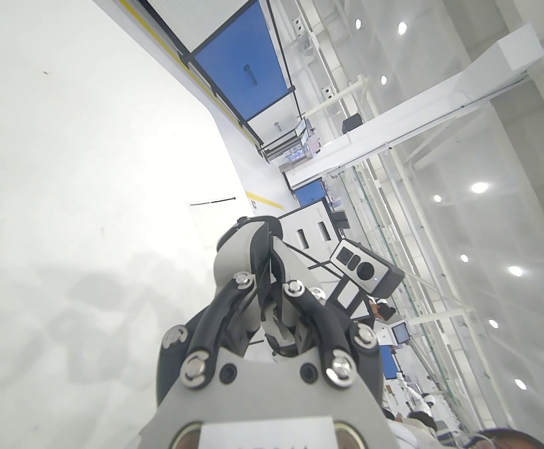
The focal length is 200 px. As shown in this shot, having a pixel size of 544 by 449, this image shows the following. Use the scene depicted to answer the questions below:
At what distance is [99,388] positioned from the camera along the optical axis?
14.4 centimetres

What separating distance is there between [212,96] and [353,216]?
4071 mm

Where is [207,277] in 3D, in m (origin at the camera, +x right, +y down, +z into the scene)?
(-0.098, 0.065, 0.303)

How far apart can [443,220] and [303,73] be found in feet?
14.390

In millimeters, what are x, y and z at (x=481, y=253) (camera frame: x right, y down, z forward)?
(3587, 271, 3142)

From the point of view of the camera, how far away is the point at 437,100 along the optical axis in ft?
8.219

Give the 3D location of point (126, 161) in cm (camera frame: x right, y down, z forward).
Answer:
(-18.7, -9.8, 24.8)

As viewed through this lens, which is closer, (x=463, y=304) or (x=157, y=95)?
(x=157, y=95)

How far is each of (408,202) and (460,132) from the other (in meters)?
1.597

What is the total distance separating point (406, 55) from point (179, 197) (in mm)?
4717

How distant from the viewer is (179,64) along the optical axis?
1.753 m

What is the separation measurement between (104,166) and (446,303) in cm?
563.2

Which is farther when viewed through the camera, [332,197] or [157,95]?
[332,197]

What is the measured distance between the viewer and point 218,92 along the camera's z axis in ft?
7.572

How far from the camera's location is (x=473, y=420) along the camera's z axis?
344.5 cm

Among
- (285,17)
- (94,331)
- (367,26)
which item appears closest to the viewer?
(94,331)

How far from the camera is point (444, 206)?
11.763 ft

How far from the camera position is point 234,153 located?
2311mm

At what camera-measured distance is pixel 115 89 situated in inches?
10.66

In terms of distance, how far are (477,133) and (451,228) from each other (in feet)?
5.566

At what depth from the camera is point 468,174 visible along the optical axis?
2945 millimetres

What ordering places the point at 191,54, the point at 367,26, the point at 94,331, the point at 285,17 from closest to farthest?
the point at 94,331, the point at 191,54, the point at 367,26, the point at 285,17

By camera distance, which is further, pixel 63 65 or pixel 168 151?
pixel 168 151
